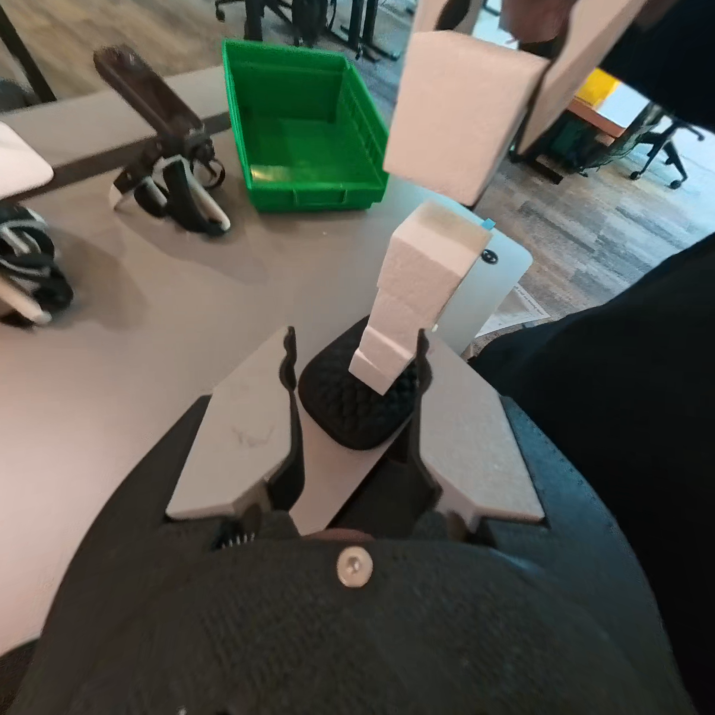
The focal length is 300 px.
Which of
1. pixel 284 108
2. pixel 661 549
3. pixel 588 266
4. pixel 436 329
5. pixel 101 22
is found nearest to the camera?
pixel 661 549

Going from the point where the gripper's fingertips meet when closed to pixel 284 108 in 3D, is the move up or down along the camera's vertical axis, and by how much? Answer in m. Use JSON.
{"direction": "up", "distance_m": 0.460}

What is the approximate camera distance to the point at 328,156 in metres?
0.557

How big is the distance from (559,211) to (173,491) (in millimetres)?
2632

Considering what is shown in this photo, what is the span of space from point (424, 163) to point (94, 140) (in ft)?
1.989

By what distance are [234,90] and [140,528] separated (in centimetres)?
68.3

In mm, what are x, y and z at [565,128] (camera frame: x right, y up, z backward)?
(1460, 1606, -2106)

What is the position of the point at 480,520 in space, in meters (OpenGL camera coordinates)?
(0.025, -0.034, -0.062)

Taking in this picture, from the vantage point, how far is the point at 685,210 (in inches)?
92.02

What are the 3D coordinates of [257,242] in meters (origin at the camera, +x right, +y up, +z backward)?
(-0.146, 0.167, -0.437)

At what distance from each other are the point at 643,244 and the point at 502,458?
112.43 inches

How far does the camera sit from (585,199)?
7.093 feet

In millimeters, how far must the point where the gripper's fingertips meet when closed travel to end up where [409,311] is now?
76

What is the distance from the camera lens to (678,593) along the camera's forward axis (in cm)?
14.5

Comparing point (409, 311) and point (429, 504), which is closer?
point (429, 504)

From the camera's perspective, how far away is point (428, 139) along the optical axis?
135mm

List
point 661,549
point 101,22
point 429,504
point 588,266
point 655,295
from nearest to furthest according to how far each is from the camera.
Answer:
point 429,504
point 661,549
point 655,295
point 588,266
point 101,22

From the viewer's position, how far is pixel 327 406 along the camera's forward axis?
1.081 feet

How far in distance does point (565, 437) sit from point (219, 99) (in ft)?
2.570

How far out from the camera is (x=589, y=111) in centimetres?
108.8

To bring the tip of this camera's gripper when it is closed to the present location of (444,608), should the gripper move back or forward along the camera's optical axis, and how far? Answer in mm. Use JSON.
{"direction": "back", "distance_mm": 107}

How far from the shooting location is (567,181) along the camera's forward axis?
7.345ft

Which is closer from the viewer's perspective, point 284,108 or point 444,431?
point 444,431

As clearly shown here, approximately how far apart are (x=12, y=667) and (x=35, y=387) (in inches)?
8.79

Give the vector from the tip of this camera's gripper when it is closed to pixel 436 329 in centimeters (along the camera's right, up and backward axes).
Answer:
(11.1, 2.5, -26.9)

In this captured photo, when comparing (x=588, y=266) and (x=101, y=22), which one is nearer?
(x=588, y=266)

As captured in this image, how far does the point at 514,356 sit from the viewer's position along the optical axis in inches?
12.85
